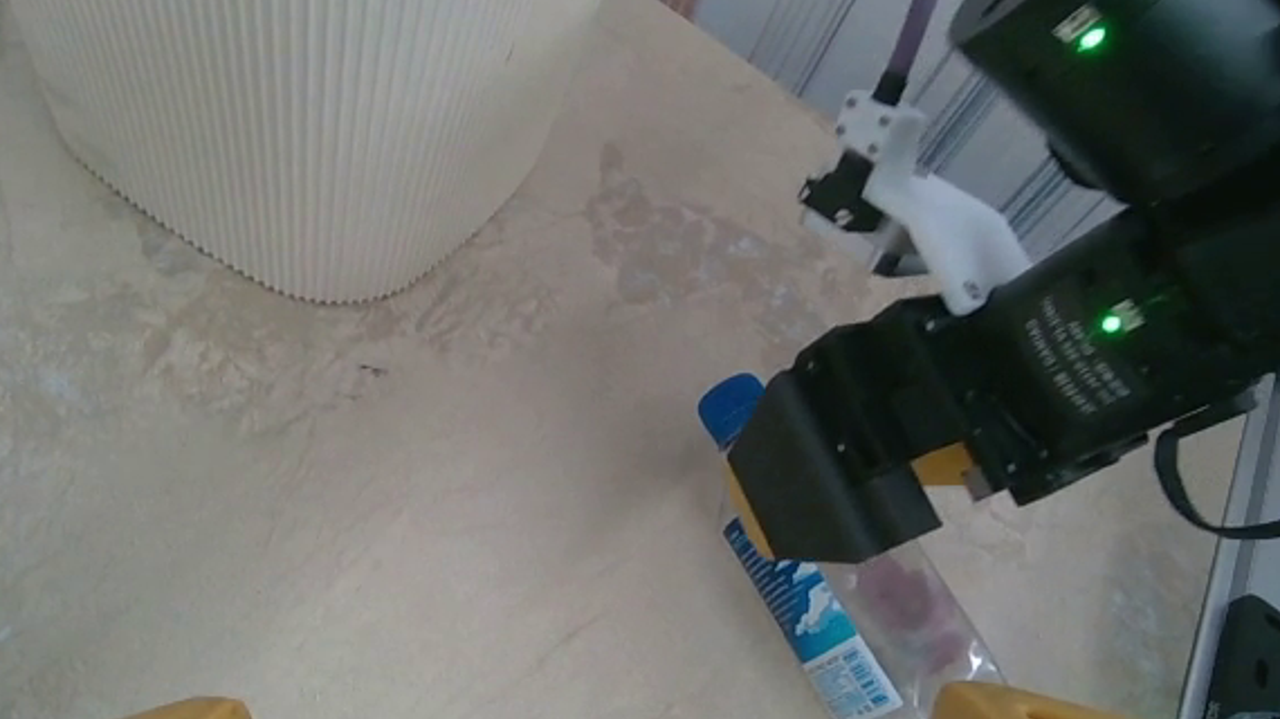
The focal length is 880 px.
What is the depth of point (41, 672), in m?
0.282
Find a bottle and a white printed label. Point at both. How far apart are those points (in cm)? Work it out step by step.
Bottle: pixel (879, 632), depth ≈ 32.0 cm
White printed label: pixel (847, 677), depth ≈ 32.0 cm
Offset in the image plane ≈ 2.0 cm
Depth offset = 32.0 - 32.0 = 0.0 cm
Straight-line distance = sqrt(offset in the image plane^2 + depth offset^2) = sqrt(2.0^2 + 0.0^2) = 2.0 cm
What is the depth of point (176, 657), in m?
0.296
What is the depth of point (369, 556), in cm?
33.4
